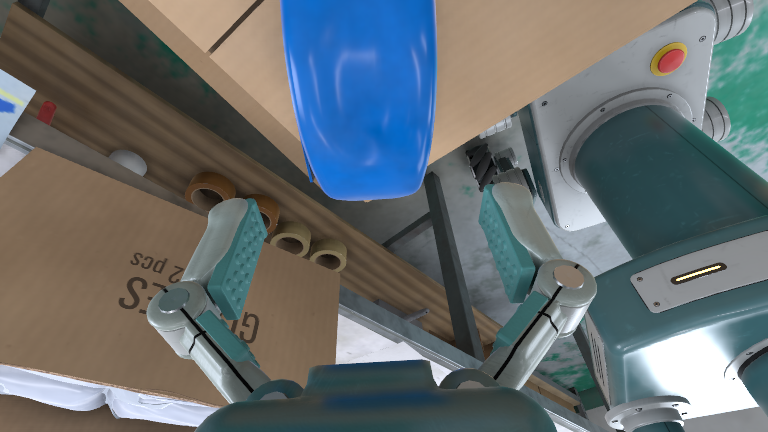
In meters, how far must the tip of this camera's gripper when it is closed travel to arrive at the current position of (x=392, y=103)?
0.04

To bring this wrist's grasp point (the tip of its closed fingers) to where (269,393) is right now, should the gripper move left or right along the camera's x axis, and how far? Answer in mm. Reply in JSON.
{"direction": "left", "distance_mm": 17}

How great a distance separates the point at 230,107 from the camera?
1.04 meters

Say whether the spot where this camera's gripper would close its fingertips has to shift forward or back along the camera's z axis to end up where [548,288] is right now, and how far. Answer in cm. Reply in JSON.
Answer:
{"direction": "back", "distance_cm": 3.5}

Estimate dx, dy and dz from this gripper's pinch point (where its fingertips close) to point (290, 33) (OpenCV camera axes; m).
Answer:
(-0.029, -0.061, 0.011)

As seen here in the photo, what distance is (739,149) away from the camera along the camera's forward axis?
1216 mm

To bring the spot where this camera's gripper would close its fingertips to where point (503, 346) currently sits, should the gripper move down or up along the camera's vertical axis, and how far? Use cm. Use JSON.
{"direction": "down", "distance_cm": 3.0}

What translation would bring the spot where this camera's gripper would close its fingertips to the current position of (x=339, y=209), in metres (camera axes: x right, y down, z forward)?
(-0.154, -0.020, 1.200)

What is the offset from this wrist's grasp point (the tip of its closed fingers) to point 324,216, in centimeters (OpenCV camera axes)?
(-16.5, 0.4, 94.0)

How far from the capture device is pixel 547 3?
0.21 m

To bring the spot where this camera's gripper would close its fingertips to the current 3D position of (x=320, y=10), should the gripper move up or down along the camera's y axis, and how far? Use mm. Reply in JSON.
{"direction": "up", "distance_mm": 69}

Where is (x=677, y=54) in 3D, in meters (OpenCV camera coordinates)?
(0.411, -0.226, 0.522)

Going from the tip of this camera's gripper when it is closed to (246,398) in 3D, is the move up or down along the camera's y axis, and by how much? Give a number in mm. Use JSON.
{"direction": "down", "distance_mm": 39}

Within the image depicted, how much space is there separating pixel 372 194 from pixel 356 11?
0.07 metres

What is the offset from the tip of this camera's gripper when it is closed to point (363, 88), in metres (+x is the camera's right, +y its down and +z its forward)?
(-0.004, -0.045, 0.018)

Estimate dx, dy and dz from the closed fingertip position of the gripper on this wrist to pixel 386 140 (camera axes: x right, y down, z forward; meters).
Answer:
(0.005, -0.027, 0.028)

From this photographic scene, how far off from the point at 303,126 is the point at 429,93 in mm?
49

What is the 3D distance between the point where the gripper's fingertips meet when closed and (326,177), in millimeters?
45

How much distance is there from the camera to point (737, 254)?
31.8 cm

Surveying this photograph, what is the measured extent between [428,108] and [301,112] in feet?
0.16
